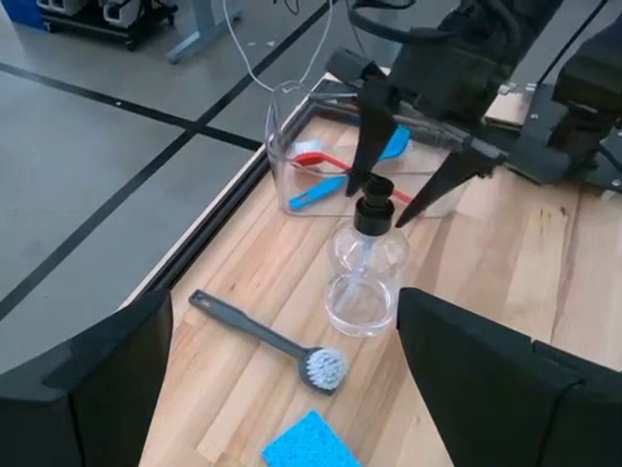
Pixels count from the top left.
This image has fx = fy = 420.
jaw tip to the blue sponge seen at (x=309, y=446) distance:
31 cm.
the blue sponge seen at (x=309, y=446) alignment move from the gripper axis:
Right by 4 cm, down by 24 cm.
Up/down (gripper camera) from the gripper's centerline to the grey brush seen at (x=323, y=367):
Down.
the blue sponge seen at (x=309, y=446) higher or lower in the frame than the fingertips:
Lower.
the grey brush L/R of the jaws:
Right.
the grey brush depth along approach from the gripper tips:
23 cm.
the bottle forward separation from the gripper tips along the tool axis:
23 cm.
